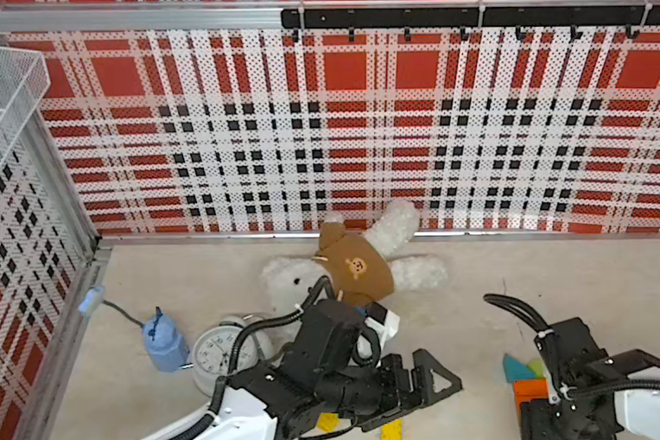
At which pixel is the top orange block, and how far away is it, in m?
(522, 387), 1.014 m
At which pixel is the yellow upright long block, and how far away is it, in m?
(392, 434), 0.958 m
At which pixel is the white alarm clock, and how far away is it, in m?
(212, 351), 1.027 m
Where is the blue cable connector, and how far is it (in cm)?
(163, 341), 98.6 cm
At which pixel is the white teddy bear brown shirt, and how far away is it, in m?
(370, 267), 1.082 m
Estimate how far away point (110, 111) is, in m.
1.060
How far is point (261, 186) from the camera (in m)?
1.204
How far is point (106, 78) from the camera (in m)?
1.006
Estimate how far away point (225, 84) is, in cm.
102.6
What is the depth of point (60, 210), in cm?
116.2
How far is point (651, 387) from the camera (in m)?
0.613
